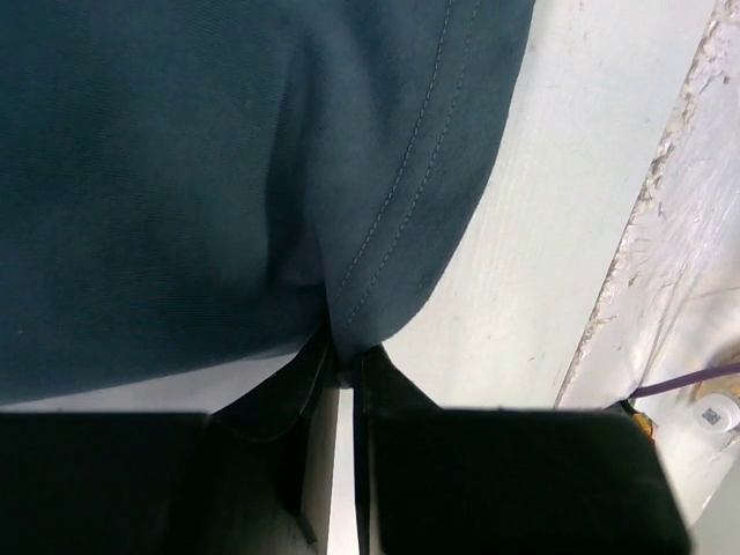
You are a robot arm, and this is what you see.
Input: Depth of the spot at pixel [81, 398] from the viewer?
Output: about 4.8 in
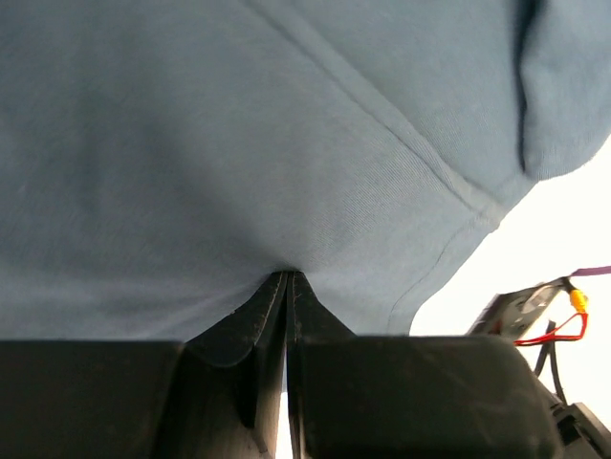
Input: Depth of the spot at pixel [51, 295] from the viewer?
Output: about 4.5 in
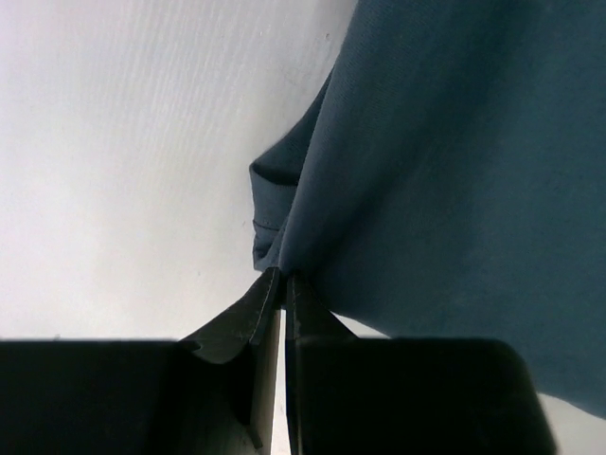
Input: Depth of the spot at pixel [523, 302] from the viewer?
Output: about 6.4 in
